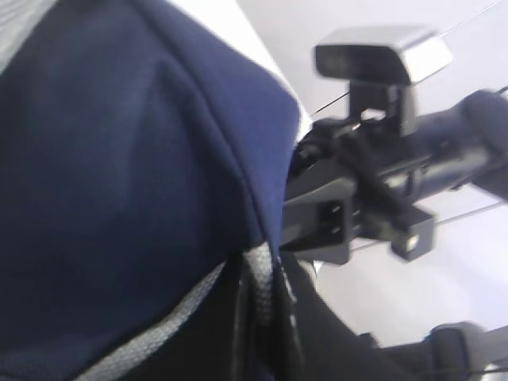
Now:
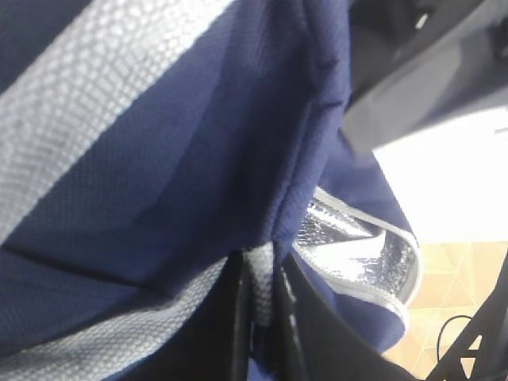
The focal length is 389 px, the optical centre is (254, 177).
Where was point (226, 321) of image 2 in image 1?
on the gripper
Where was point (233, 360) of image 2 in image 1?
on the gripper
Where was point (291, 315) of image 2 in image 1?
on the gripper
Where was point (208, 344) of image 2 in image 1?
on the gripper
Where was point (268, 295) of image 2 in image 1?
moved
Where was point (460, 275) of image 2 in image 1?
out of view
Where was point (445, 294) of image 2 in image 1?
out of view
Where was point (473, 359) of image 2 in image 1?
out of view
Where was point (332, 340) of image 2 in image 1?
on the gripper
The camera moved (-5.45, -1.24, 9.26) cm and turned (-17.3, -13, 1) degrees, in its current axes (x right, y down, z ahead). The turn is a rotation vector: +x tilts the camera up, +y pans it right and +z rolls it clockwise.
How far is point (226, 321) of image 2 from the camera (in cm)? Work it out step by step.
Match in image 1: it moves with the camera, so can't triangulate
Depth by eye ≈ 7.9 cm
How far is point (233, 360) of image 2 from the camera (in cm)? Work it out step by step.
Match in image 1: it moves with the camera, so can't triangulate
Depth by eye ≈ 6.7 cm
